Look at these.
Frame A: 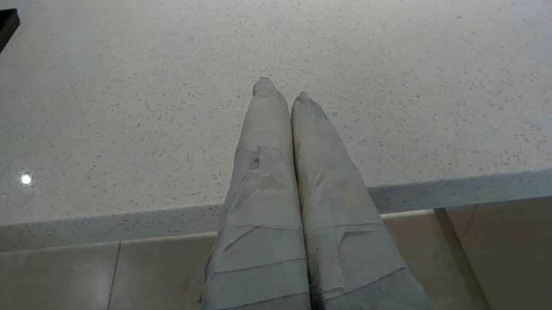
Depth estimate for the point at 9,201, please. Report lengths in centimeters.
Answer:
35.4
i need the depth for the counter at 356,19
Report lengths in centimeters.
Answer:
50.2
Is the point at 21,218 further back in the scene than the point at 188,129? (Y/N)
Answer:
N
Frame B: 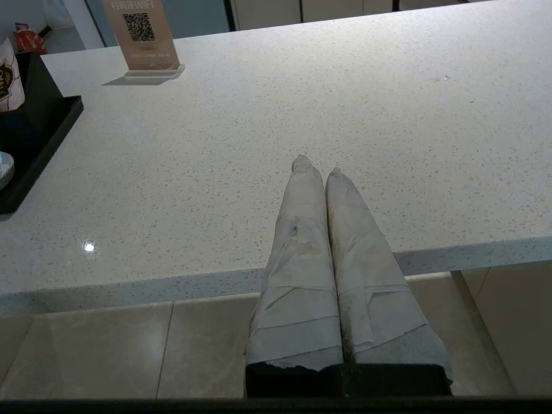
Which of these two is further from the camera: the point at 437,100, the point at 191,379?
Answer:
point at 191,379
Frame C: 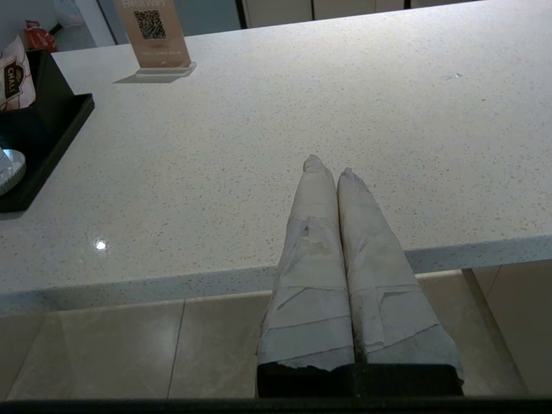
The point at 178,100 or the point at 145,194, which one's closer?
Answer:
point at 145,194
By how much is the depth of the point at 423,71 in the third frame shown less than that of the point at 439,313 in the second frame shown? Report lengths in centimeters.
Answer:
66.1
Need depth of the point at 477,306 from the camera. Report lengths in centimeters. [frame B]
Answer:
115.4
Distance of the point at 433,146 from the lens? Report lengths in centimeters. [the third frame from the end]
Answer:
36.9
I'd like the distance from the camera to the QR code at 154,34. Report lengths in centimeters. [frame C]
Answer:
64.3
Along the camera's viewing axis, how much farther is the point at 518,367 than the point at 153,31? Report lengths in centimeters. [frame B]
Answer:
36.5
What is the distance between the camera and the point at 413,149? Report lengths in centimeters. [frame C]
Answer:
42.2
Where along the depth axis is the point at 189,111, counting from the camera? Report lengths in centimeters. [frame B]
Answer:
55.2
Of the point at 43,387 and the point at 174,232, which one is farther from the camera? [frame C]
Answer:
point at 43,387
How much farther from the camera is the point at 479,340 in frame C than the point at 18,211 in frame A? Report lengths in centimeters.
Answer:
76.7
